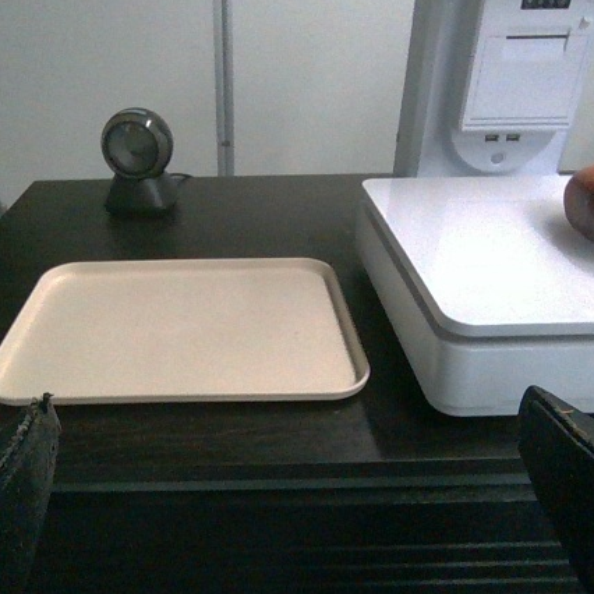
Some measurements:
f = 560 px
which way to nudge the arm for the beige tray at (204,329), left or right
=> left
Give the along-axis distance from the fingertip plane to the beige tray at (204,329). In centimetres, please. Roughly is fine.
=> 35 centimetres
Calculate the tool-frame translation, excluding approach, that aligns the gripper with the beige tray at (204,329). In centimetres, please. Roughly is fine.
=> left: 3 centimetres, down: 22 centimetres
